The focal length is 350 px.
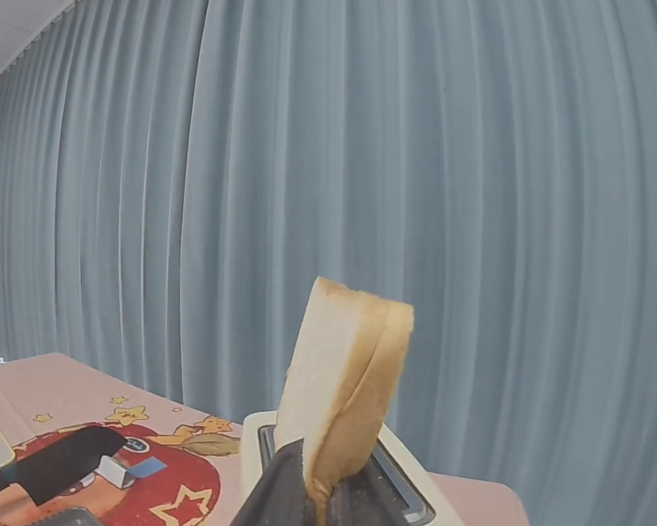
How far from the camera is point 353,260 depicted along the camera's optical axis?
1.01 m

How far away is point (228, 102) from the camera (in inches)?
48.02

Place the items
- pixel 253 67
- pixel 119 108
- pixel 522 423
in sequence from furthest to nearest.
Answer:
pixel 119 108 → pixel 253 67 → pixel 522 423

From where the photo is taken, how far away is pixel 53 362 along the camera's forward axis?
0.80 metres

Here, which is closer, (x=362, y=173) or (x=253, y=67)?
(x=362, y=173)

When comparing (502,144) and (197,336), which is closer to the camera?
(502,144)

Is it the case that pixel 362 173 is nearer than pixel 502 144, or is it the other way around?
pixel 502 144

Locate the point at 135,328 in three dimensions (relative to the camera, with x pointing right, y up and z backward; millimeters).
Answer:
(-872, -296, -1448)

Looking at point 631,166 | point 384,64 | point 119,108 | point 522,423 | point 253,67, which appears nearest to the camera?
point 631,166

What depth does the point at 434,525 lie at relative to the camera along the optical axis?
0.564 ft

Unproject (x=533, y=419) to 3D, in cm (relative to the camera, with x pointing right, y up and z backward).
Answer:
(56.4, -42.7, -82.8)

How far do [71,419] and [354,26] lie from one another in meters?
1.28

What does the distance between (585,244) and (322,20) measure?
1062 millimetres

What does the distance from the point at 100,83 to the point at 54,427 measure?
1.83m

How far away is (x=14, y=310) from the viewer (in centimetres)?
215.5

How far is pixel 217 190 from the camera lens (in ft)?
4.07

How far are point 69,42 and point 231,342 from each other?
7.715 feet

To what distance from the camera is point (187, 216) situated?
1.23 metres

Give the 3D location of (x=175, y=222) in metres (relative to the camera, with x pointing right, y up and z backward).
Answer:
(-0.590, 0.157, -1.278)

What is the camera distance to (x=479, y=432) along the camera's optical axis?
888mm

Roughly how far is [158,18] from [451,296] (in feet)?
5.87

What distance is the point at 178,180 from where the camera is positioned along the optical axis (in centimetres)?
126.7

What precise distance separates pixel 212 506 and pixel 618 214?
104.7 centimetres
